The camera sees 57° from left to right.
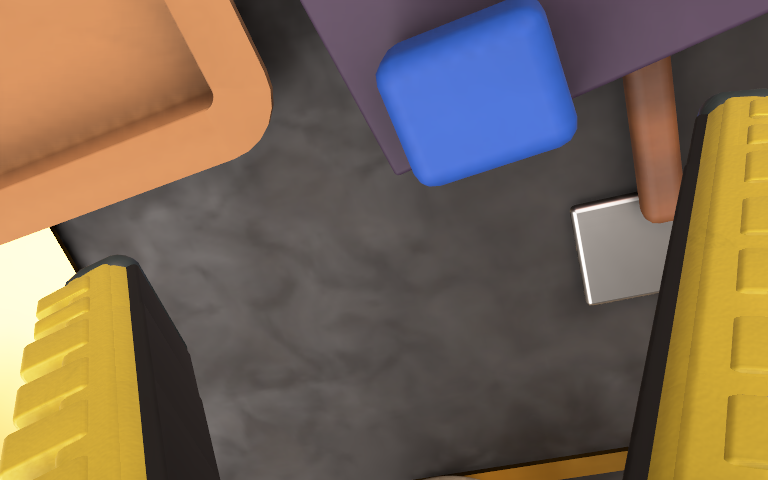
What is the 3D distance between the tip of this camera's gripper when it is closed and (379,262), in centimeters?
21.1

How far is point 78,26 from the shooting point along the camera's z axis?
0.972ft

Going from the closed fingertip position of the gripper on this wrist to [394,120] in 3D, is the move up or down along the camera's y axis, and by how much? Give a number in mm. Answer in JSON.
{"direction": "up", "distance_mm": 40}

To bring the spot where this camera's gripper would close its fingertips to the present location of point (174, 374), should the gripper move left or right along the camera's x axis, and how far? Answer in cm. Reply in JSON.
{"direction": "left", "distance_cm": 4.2}

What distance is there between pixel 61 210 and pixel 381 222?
14.2cm

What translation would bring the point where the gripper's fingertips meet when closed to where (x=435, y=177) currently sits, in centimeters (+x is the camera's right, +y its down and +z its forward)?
(1.1, -2.1, 10.0)

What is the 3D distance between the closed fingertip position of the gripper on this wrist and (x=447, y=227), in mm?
200

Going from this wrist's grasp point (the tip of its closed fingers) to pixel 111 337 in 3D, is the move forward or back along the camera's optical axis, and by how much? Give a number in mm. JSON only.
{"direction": "back", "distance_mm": 25}

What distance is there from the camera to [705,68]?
0.966ft

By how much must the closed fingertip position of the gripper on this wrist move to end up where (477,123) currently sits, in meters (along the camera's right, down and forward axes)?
(0.024, -0.038, 0.088)

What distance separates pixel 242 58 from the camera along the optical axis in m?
0.27

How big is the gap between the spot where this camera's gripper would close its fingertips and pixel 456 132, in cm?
9.9

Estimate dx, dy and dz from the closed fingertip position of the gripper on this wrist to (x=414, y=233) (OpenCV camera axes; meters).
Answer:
(0.009, -0.003, 0.201)

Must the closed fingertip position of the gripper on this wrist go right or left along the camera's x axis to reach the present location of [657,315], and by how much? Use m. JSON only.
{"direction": "right", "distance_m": 0.026}

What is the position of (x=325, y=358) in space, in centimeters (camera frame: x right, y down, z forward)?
(-3.2, 6.4, 38.4)

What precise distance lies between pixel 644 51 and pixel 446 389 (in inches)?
8.45

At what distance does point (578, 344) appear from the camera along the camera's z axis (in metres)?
0.37

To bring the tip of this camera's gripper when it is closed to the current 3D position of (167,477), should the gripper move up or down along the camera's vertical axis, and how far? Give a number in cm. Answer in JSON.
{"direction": "down", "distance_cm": 2.9}

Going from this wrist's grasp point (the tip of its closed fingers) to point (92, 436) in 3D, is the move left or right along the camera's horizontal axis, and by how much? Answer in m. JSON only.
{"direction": "left", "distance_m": 0.045}

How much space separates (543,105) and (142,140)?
0.529ft
